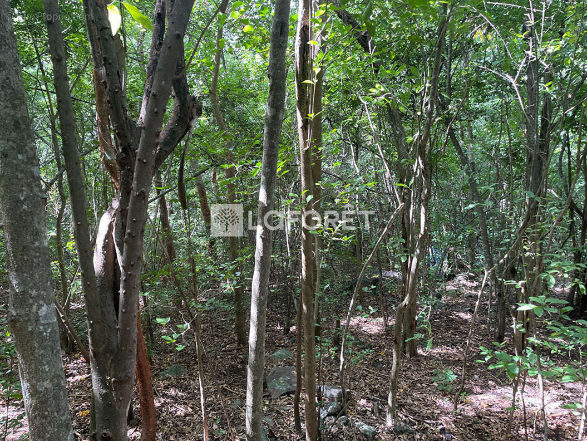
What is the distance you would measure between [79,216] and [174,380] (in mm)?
4016

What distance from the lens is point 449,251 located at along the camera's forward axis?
6.68 m

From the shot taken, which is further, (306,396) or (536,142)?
(536,142)

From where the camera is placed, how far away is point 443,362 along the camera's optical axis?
471cm

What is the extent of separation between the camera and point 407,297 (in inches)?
108

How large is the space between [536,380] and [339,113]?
4.48 m

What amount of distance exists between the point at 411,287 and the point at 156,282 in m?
3.06

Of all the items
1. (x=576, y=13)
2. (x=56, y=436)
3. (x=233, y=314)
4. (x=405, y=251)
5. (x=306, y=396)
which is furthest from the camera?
(x=233, y=314)

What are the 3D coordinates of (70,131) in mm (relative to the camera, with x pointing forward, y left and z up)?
(1336, 946, 378)

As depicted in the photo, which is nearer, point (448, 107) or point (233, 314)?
point (448, 107)

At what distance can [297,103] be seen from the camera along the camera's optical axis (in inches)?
82.3

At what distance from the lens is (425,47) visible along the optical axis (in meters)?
4.07

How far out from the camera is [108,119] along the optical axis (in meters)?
2.27

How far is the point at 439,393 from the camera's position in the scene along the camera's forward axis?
3.96 metres

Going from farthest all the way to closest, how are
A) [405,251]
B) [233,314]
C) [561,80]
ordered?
[233,314] > [405,251] > [561,80]

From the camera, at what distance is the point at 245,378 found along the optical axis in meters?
4.67

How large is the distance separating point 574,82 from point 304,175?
4284 millimetres

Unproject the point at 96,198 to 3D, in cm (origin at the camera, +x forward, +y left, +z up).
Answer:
(505, 316, 35)

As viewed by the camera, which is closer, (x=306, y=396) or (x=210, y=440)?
(x=306, y=396)

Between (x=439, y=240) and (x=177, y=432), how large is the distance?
5610 mm

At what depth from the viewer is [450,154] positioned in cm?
729

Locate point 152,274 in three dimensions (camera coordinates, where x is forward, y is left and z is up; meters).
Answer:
(3.82, 1.71, -0.66)

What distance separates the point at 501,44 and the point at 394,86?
133cm
